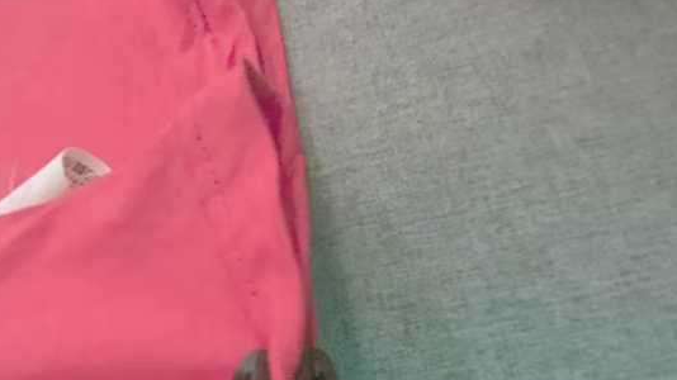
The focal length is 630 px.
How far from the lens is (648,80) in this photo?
0.147m

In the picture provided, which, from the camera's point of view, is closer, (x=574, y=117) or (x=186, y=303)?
(x=186, y=303)

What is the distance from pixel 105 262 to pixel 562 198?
0.096 metres

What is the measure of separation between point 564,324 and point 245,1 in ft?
0.427

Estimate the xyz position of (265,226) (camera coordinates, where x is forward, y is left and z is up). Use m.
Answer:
(0.123, 0.014, -0.007)

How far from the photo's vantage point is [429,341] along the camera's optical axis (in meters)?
0.116

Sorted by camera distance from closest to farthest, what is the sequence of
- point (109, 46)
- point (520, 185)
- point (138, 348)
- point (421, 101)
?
point (138, 348) < point (520, 185) < point (421, 101) < point (109, 46)

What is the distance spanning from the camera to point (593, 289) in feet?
0.380

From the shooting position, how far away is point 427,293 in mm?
124

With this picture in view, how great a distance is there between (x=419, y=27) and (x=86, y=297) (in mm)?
107

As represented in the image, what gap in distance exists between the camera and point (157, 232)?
132mm

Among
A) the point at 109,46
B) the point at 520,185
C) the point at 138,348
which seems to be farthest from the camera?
the point at 109,46

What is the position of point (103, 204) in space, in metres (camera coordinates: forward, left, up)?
(0.138, 0.052, -0.003)

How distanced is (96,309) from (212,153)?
0.041m

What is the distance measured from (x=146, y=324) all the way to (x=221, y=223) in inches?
1.02

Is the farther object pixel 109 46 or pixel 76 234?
pixel 109 46

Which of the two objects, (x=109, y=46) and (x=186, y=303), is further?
(x=109, y=46)

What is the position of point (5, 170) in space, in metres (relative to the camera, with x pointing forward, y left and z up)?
(0.172, 0.093, 0.006)

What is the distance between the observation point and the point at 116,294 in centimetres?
12.6

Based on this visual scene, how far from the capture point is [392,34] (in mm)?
175

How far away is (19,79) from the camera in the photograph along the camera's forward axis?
0.195 meters

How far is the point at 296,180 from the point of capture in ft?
0.464

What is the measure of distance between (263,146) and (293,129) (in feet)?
0.059
